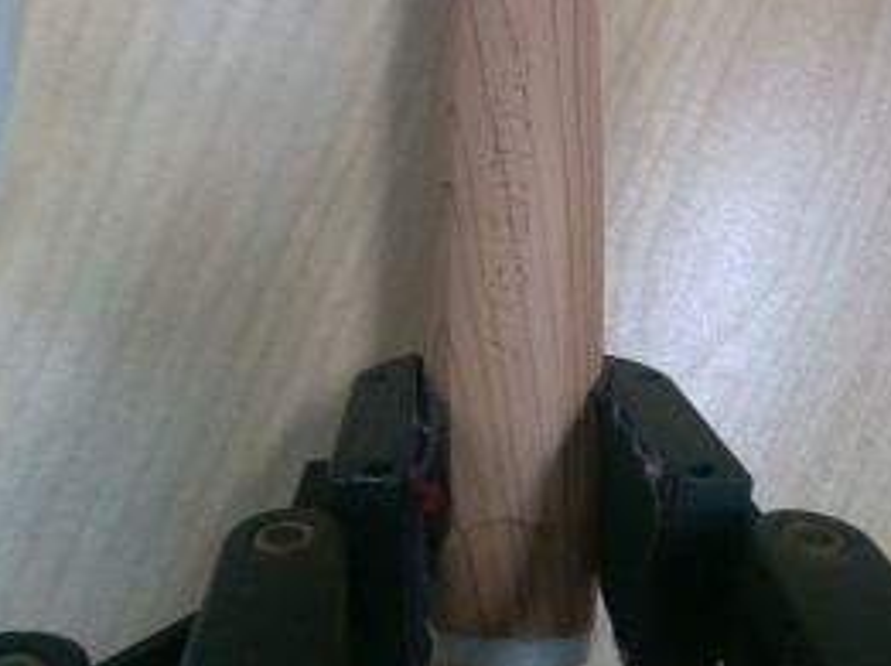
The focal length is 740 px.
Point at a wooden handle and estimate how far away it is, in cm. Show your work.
Position in the image: (513, 353)
Edges: (432, 326), (603, 331)
Apparent size = sqrt((603 - 432)^2 + (331 - 326)^2) = 171 px
Physical size: about 2.1 cm
Depth = focal length * physical size / apparent size = 740 * 2.1 / 171 = 9.1 cm
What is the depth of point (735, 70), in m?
0.12
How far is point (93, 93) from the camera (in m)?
0.12
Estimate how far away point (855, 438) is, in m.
0.12
